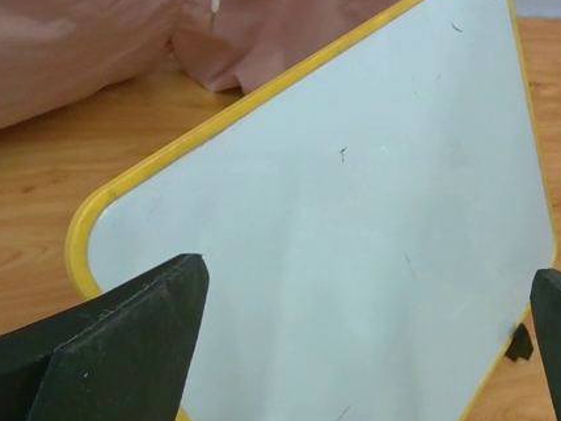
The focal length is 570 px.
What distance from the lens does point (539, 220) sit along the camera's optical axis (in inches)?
17.72

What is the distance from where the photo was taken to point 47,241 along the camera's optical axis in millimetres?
485

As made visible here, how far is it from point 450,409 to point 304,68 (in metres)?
0.25

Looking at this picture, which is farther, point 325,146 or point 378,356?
point 378,356

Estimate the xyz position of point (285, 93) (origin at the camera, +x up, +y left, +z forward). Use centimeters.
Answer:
(5.2, -0.3, 25.5)

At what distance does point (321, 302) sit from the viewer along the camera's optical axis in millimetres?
281

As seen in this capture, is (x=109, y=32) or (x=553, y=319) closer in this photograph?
(x=553, y=319)

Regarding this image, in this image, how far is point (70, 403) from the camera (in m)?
0.09

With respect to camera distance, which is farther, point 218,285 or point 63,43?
point 63,43

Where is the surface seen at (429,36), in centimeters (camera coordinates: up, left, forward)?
(10.3, -8.8, 32.4)

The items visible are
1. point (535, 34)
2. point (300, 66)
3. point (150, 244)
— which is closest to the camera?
point (150, 244)

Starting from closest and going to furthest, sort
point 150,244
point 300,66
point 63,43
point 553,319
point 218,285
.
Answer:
point 553,319 → point 150,244 → point 218,285 → point 300,66 → point 63,43

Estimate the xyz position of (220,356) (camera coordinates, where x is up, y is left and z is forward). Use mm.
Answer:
(-61, 24, 244)

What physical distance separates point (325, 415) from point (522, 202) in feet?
0.79

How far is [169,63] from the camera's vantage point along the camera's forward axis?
0.63 meters

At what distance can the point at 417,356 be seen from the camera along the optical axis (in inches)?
13.47

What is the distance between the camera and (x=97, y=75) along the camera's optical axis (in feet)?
1.65

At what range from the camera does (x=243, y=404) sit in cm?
25.5

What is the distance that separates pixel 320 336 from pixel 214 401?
0.06 m

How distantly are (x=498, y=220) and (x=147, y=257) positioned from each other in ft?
0.91

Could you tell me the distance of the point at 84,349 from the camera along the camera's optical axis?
9.3 cm

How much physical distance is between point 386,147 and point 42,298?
29.4cm

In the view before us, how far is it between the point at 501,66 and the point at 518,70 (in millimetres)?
29
